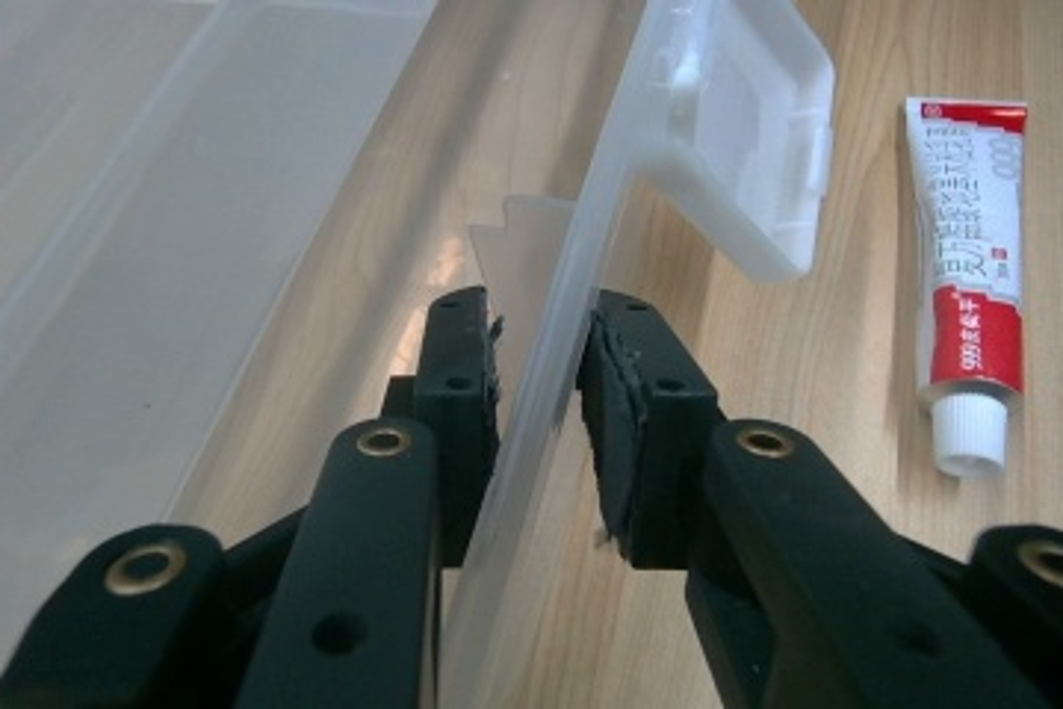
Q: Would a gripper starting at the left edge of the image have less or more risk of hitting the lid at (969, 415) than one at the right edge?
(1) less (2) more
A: 1
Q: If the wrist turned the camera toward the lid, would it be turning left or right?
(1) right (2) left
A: 1
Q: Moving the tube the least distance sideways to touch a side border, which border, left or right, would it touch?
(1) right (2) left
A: 1
